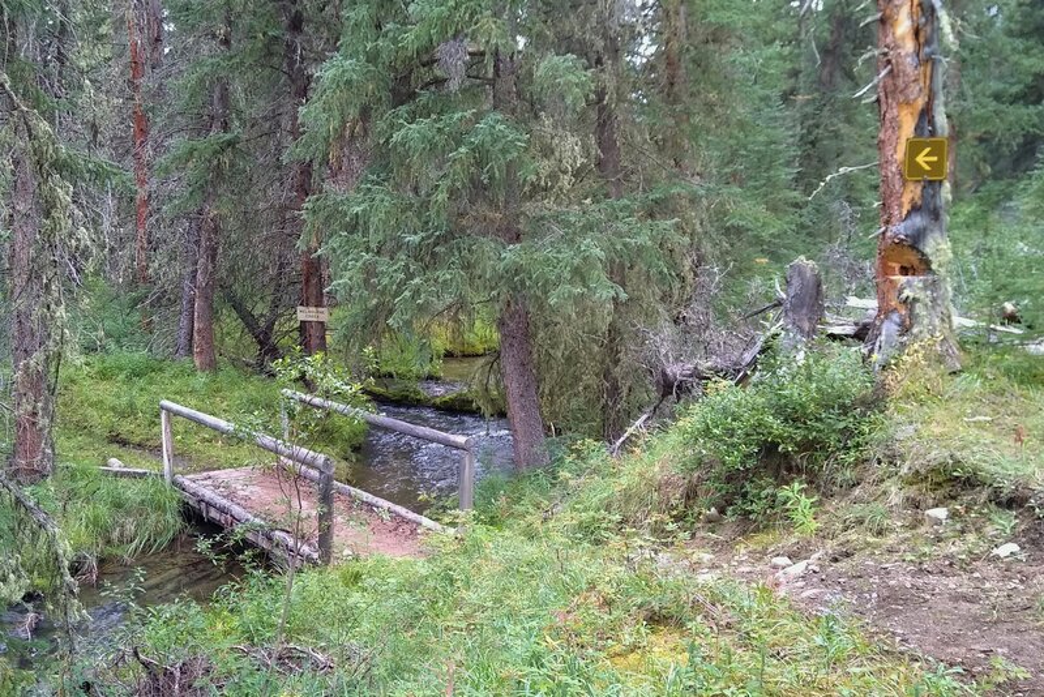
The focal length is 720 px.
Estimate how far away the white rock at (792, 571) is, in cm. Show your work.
Edge pixels: (776, 576), (807, 563)
Real size: about 17.0 cm
Size in the image = sqrt((807 - 776)^2 + (576 - 563)^2) = 34 px
Distance = focal length * real size / size in the image = 720 * 17.0 / 34 = 360.0 cm
